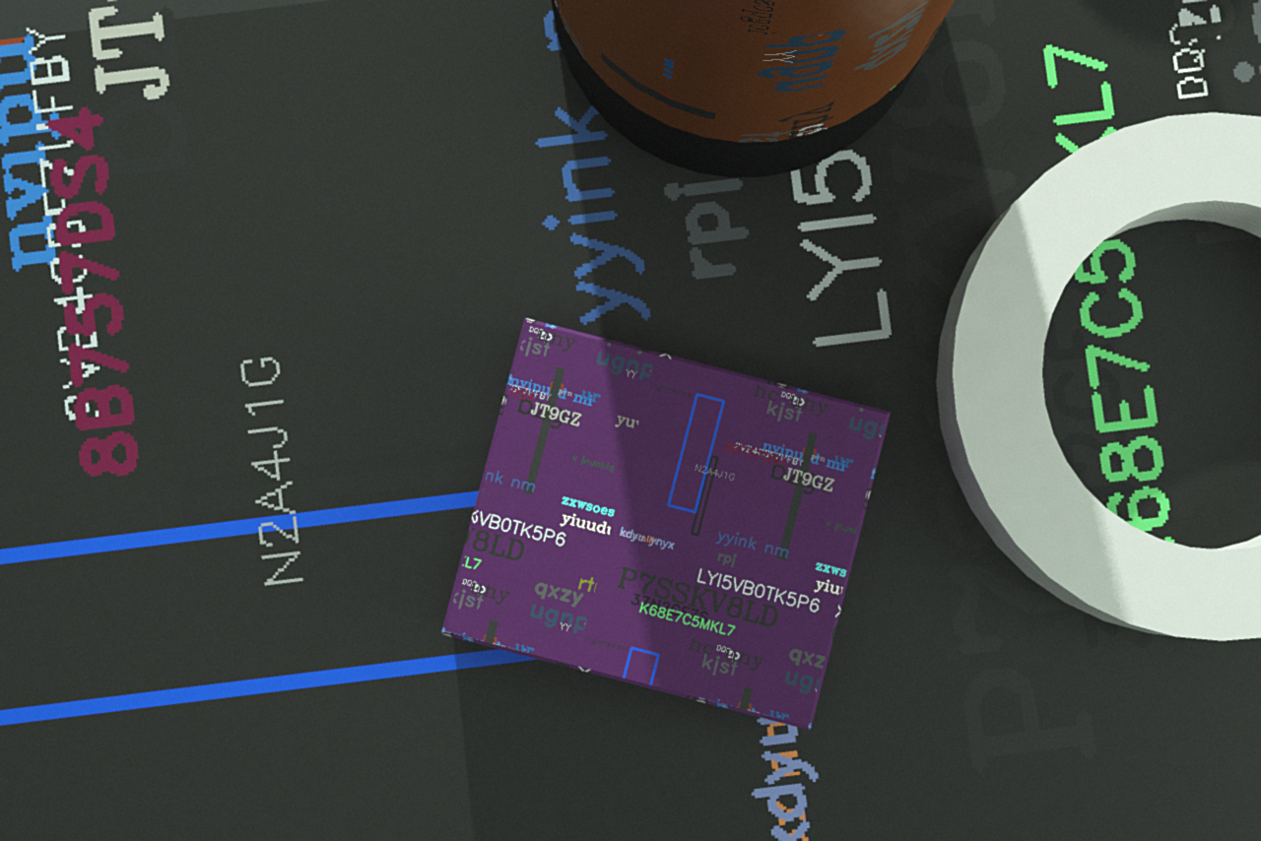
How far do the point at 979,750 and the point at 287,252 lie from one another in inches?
7.63

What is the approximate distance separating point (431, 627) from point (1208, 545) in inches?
6.97

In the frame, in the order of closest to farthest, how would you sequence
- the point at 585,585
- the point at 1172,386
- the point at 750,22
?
the point at 750,22 → the point at 585,585 → the point at 1172,386

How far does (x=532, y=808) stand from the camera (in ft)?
1.521

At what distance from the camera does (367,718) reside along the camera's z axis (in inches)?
18.31

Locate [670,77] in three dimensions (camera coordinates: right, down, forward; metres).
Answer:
(0.008, -0.065, 0.392)

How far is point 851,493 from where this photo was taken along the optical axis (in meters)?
0.440

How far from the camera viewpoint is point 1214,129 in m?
0.450

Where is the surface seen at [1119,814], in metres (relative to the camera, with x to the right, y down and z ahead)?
(0.110, 0.089, 0.463)

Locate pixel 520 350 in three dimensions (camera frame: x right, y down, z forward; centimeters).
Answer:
(-2.4, -1.5, 44.3)

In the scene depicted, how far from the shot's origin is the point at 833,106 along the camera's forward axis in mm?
413

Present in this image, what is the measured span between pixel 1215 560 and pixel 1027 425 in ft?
0.162

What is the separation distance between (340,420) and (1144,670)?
0.191m

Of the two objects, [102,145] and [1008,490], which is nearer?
[1008,490]

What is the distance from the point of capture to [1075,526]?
0.444 meters

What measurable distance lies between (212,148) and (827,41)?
0.581 feet

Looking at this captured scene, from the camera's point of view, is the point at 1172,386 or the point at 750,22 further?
the point at 1172,386

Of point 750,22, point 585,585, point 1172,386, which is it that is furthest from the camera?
point 1172,386

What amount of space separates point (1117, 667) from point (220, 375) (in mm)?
214

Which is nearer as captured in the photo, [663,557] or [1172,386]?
[663,557]

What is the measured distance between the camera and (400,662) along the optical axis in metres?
0.466

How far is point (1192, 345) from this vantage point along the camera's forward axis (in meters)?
0.471

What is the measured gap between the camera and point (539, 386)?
0.442 meters
